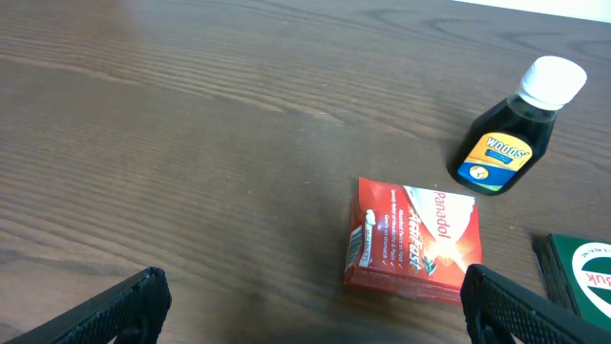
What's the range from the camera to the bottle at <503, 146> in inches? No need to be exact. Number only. 9
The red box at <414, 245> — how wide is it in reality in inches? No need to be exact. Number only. 3
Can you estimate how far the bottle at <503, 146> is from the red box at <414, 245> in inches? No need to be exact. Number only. 4
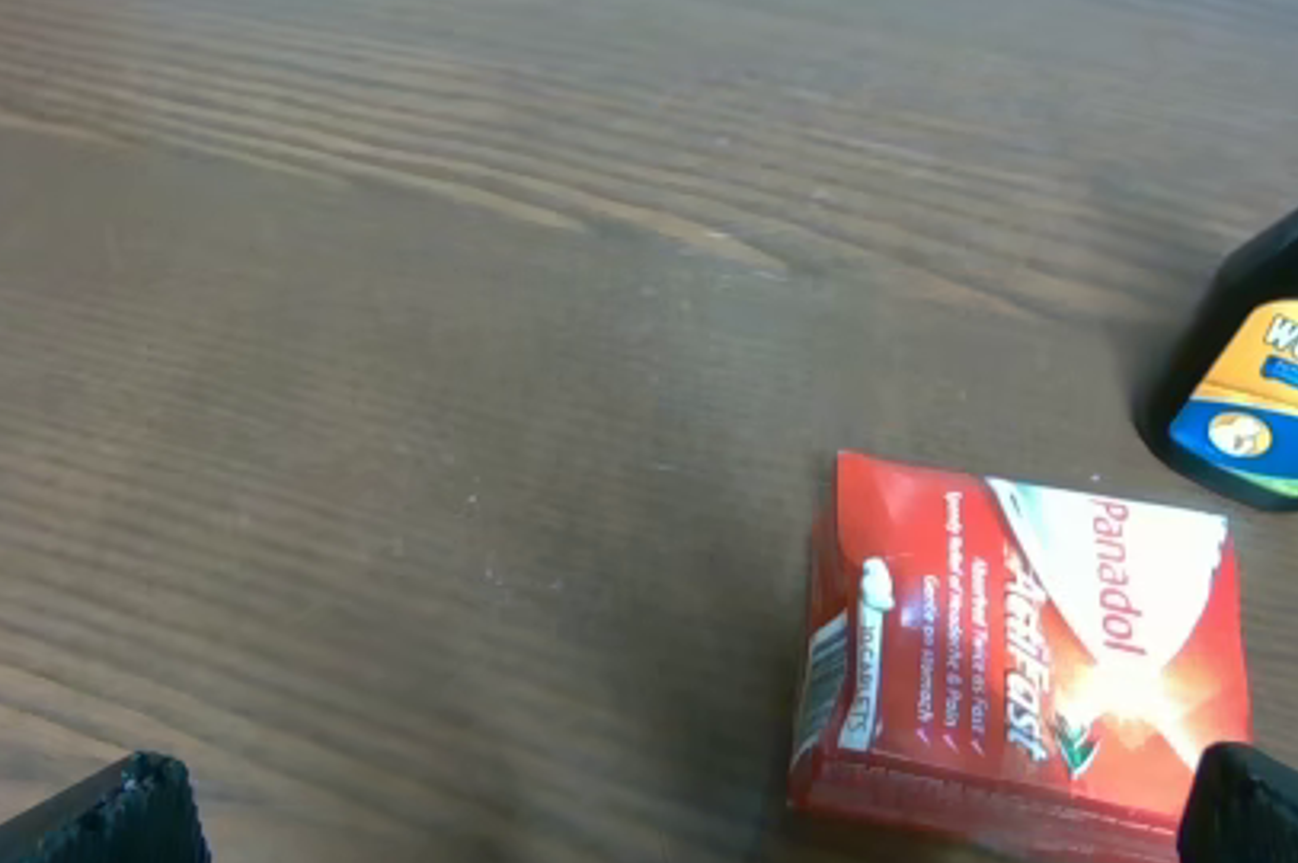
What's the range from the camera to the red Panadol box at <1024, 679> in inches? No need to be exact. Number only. 8
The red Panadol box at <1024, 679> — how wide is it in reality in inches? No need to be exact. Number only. 3
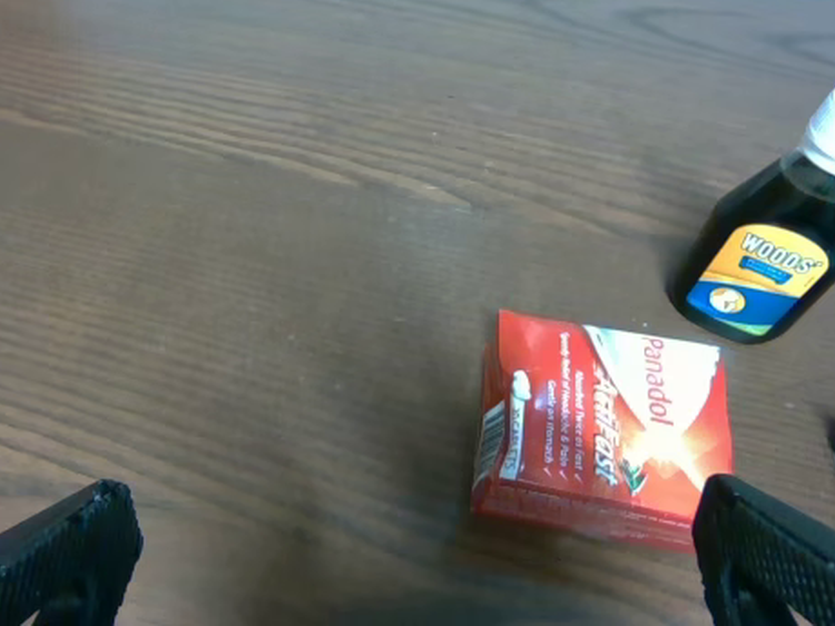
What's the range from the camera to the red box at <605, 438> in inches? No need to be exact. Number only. 8
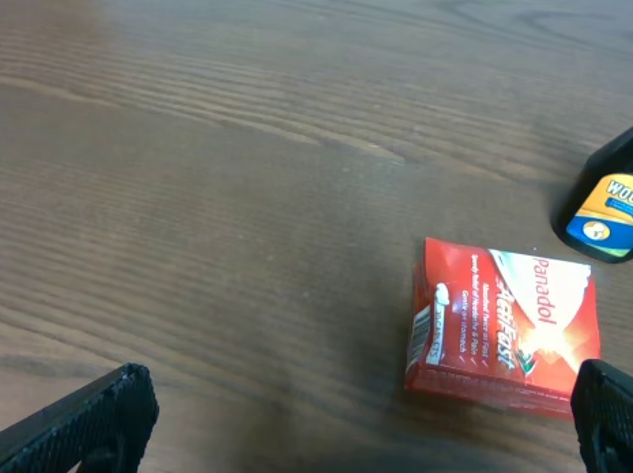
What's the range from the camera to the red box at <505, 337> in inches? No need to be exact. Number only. 8
